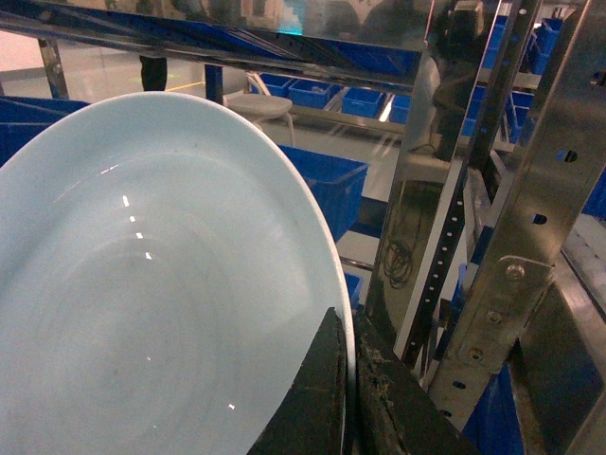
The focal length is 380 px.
- Pick the nearer of the perforated steel post at <521, 238> and point <151, 184>.
- point <151, 184>
- Is it point <247, 130> or point <526, 226> that's closer to the camera?
- point <247, 130>
- Quick one: depth of point <165, 401>?
- 4.8 inches
- How far is point <572, 173> from where the picture was taken?
- 10.3 inches
- is point <501, 225> more distant from the lens than point <515, 73>
- nope
- What's the straight distance from the perforated steel post at <521, 238> over to point <247, 130>?
- 10.4 inches
- Estimate, in the real 3D scene, the distance from point <165, 401> to point <515, 73>.
- 31.9 inches
